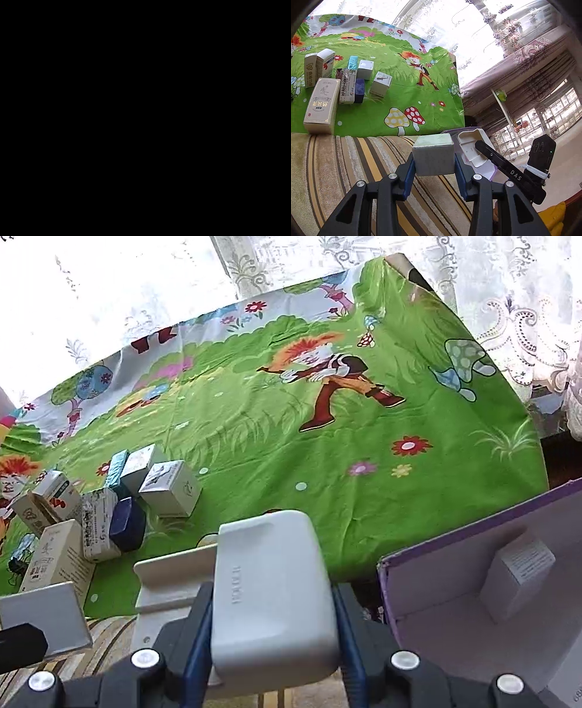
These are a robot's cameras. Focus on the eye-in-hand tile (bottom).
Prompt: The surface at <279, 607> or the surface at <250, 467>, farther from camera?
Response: The surface at <250, 467>, I'd say.

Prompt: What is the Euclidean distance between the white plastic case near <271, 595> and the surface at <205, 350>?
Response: My estimate is 644 mm.

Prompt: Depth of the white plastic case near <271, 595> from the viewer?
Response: Approximately 97 mm.

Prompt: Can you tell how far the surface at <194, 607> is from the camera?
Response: Roughly 99 mm from the viewpoint.

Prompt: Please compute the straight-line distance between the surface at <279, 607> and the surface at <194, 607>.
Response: Straight line: 27 mm.

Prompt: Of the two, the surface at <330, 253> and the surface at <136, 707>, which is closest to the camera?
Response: The surface at <136, 707> is nearer.

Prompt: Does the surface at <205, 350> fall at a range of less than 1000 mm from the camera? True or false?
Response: true

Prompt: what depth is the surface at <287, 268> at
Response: Approximately 677 mm.

